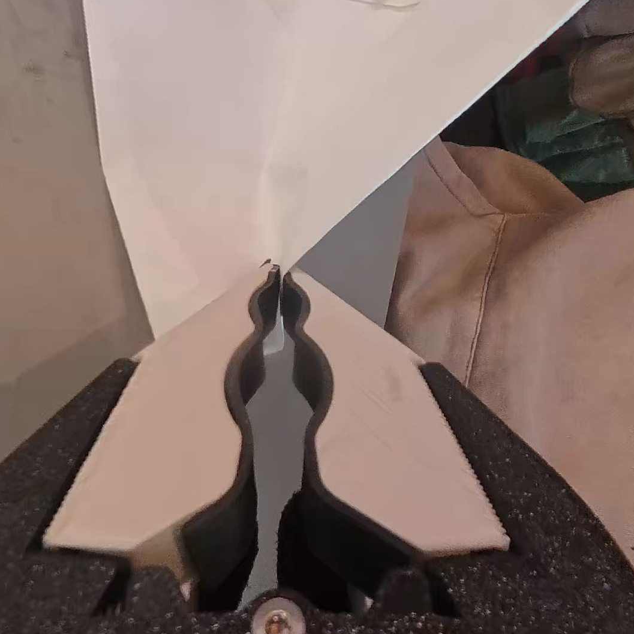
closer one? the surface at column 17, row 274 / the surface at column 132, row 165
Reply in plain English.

The surface at column 17, row 274 is in front.

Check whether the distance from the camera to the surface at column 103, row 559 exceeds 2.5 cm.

Yes.

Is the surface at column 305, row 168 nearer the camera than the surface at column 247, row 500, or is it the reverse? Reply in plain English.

I'd say the surface at column 247, row 500.

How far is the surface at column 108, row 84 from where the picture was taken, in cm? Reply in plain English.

Roughly 12.9 cm.

